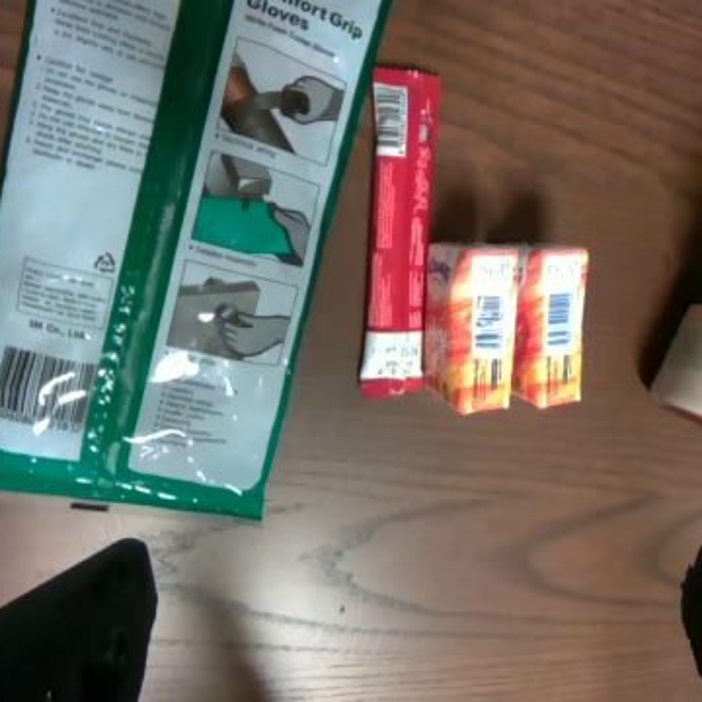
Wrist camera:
Q: To aim straight at the green packet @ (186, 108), how far up or down in the gripper's own frame should the gripper travel?
A: 1.9 inches up in the wrist view.
Q: How much farther forward along the tool axis is the green packet than the fingertips?
A: Around 8.2 inches forward.
Q: Relative to my gripper, is the green packet on the left or the right?
A: Left, no doubt.
